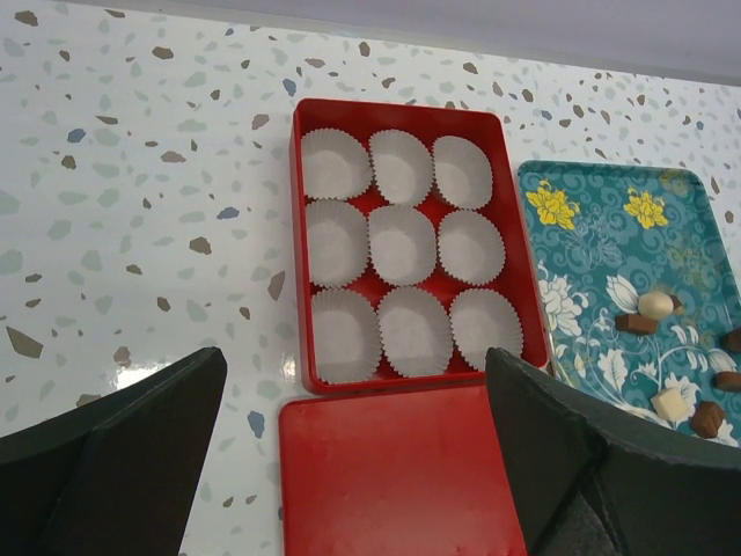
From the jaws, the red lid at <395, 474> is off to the right as seen in the photo.
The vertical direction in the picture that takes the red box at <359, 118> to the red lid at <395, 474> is down.
